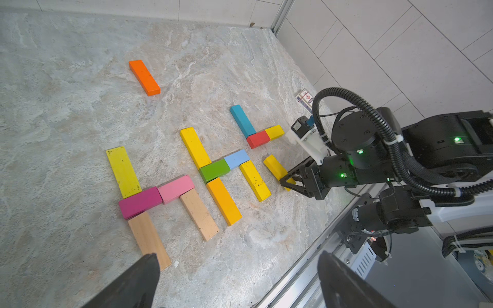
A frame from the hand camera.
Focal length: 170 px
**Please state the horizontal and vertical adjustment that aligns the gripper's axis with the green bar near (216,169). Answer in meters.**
The sideways and vertical offset from the gripper's axis to the green bar near (216,169) is 0.048 m to the left and 0.089 m down.

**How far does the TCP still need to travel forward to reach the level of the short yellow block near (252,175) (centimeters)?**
Approximately 27.0 cm.

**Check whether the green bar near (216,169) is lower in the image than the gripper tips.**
No.

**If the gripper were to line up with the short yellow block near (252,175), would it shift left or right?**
Right, judging by the image.

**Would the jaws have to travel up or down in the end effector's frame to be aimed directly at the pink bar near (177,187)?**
In the gripper's frame, the vertical direction toward the pink bar near (177,187) is down.

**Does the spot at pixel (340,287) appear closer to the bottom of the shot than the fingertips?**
Yes.

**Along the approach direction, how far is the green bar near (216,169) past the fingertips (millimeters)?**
The green bar near (216,169) is 253 mm ahead.

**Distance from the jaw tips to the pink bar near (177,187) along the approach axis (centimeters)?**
Roughly 19.9 cm ahead of the tips.

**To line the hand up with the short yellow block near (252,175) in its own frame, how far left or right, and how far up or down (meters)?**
Shift 0.029 m to the right and 0.115 m down.

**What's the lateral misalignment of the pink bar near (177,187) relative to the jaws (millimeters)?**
114 mm to the left, roughly.

